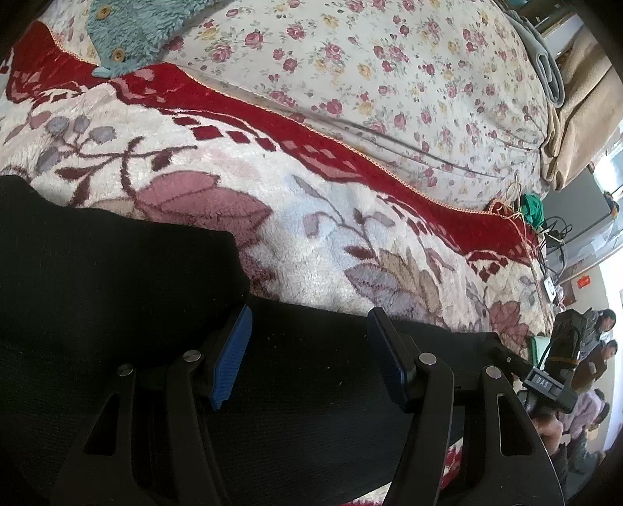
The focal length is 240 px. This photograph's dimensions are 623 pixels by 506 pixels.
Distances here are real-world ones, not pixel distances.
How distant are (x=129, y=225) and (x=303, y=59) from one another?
31.4 centimetres

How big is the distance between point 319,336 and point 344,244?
0.09m

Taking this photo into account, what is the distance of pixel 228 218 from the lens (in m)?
0.15

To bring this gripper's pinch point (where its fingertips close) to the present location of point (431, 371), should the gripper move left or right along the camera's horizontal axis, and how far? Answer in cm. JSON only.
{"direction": "right", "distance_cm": 4.2}

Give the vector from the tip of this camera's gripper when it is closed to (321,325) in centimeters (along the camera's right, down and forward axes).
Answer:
(0.8, 0.5, 0.1)

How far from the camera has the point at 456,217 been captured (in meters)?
0.45

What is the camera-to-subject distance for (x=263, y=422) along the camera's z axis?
0.281 ft

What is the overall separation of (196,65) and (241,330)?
34.5 cm

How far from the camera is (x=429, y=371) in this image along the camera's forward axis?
6.7 centimetres

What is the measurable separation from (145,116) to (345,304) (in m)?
0.24

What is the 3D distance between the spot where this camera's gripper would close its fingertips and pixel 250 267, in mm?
45

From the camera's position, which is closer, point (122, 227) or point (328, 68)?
point (122, 227)

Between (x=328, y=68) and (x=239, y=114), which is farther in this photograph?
(x=328, y=68)

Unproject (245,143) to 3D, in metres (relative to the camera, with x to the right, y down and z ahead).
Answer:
(-0.060, -0.105, 0.204)

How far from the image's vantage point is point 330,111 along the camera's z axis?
30.3cm

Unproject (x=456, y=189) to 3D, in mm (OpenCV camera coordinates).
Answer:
(316, -139, 426)

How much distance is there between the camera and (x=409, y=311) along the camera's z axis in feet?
0.64

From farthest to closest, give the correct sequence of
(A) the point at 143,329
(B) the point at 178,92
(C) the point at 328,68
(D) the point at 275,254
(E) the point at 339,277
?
(C) the point at 328,68
(B) the point at 178,92
(E) the point at 339,277
(D) the point at 275,254
(A) the point at 143,329

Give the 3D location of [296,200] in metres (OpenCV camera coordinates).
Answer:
(-0.010, -0.044, 0.194)

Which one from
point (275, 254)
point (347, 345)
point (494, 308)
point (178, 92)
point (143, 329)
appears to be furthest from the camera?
point (494, 308)

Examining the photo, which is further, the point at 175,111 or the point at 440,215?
the point at 440,215

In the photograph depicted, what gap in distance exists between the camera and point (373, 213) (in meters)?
0.24

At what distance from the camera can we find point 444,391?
5.6 centimetres

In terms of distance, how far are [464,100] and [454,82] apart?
0.159ft

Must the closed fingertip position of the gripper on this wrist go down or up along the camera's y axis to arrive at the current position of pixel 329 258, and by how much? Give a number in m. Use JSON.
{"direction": "up", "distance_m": 0.032}

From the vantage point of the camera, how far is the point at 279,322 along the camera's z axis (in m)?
0.12

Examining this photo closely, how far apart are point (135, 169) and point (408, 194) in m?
0.39
